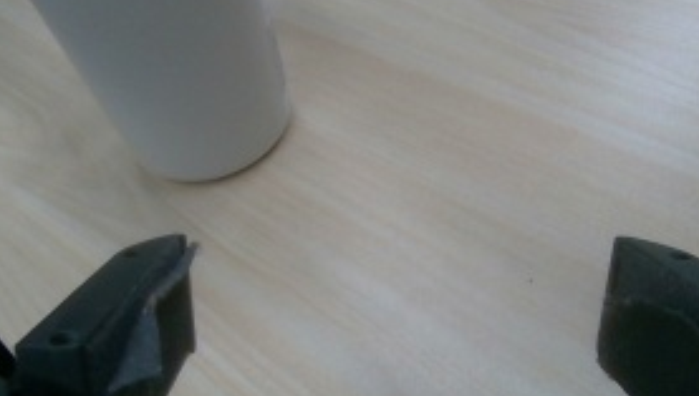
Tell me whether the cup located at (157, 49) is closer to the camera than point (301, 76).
yes
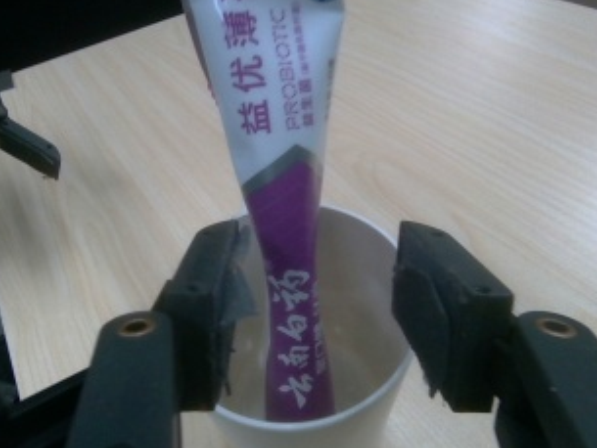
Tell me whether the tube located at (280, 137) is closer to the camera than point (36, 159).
yes
